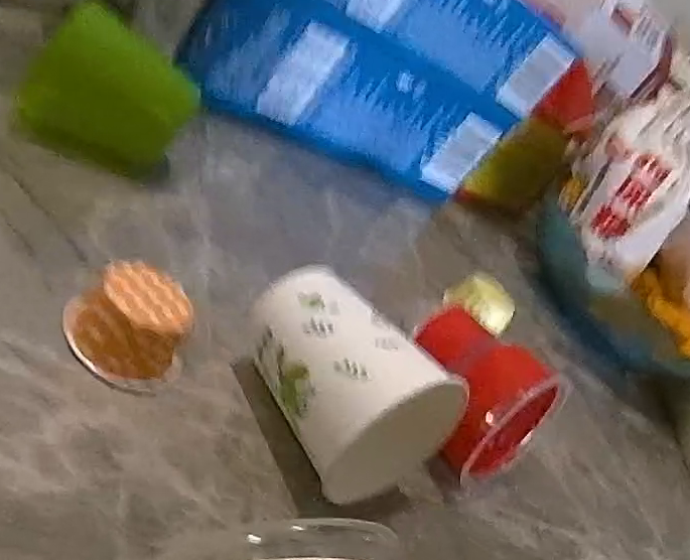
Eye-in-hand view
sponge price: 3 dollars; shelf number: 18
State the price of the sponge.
The sponge costs 3 dollars.
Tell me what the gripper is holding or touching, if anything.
No gripper is clearly visible, and nothing appears to be held.
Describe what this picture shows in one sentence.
A blurry, tilted view of a grey marbled surface with several cups lying or standing on it, including white, red, green and orange ones, near a large blue package and a bowl of packaged items.
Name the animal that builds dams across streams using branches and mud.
The beaver
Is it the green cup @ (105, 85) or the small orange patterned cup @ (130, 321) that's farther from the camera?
the green cup
